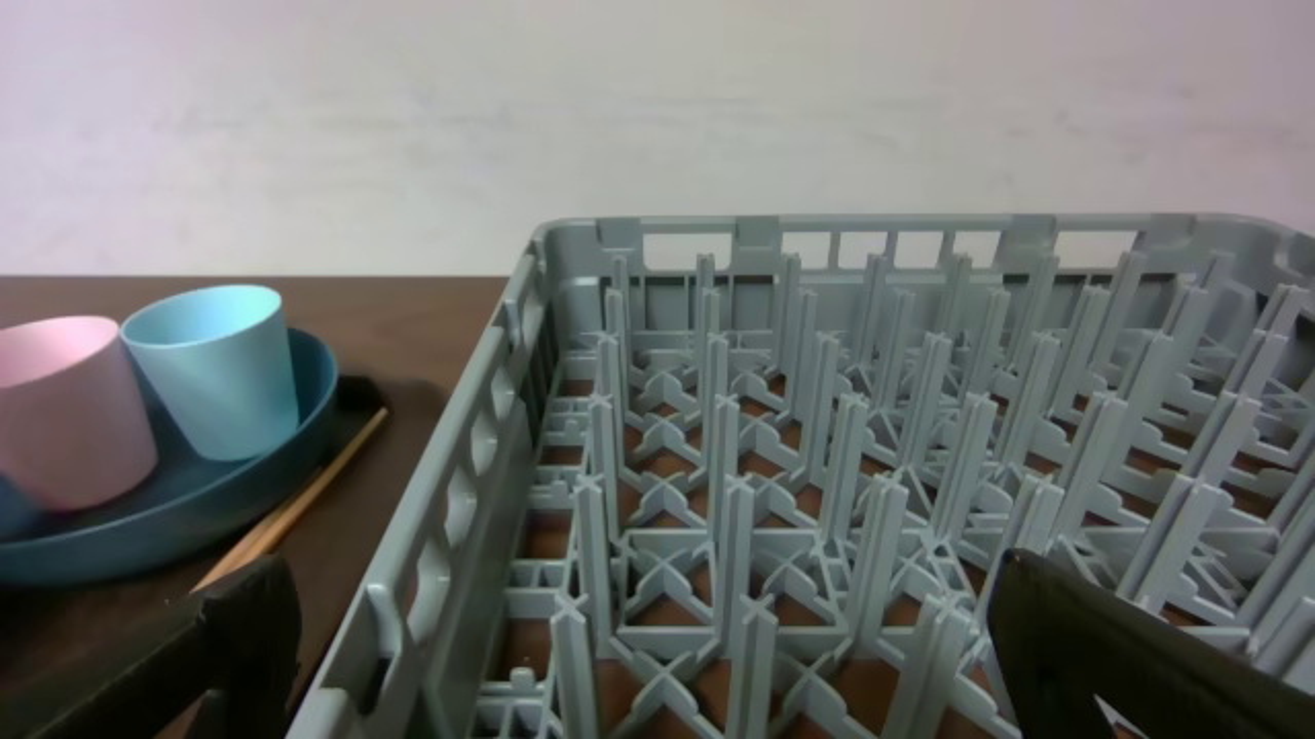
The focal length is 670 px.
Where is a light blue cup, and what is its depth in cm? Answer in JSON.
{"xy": [185, 358], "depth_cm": 32.9}
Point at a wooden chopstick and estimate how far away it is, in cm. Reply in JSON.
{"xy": [268, 532], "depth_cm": 32.8}
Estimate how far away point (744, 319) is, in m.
0.472
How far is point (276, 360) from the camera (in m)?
0.356
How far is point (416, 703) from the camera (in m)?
0.198
